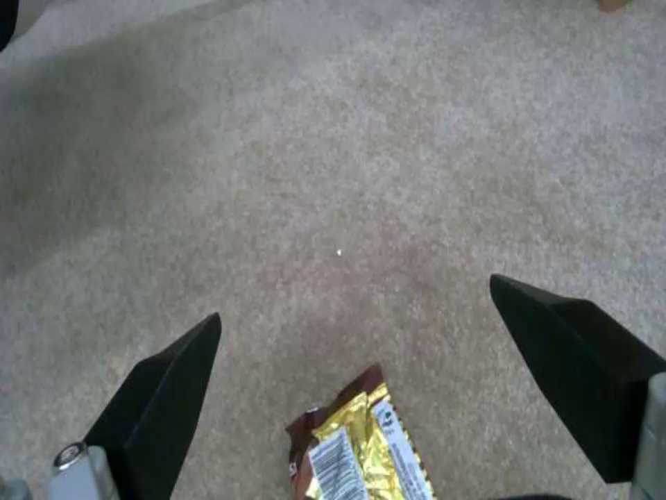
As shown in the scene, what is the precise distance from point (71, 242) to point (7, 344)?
0.070 metres

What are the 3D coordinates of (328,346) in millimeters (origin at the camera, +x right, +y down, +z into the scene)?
(-4, 52, 236)

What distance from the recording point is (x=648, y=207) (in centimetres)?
28.5

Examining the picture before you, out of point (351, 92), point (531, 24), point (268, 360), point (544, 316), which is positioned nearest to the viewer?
point (544, 316)

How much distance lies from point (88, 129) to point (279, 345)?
0.938 ft

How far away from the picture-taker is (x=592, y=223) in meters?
0.281

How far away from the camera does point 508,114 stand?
351 millimetres

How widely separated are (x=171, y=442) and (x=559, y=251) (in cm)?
28.9

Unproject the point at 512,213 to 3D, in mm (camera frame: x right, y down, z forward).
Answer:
(152, -21, 289)

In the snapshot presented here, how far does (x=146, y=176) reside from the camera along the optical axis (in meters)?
0.318

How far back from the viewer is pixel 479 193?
30.1 centimetres

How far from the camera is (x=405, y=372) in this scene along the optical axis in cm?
22.6

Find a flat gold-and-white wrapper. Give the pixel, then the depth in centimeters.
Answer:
(361, 444), 19.7 centimeters

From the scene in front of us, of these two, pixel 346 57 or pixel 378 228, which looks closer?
pixel 378 228

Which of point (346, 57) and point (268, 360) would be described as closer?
point (268, 360)

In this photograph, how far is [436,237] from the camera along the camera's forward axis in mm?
279

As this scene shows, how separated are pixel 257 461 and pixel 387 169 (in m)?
0.211

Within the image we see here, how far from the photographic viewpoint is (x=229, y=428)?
21.1 cm
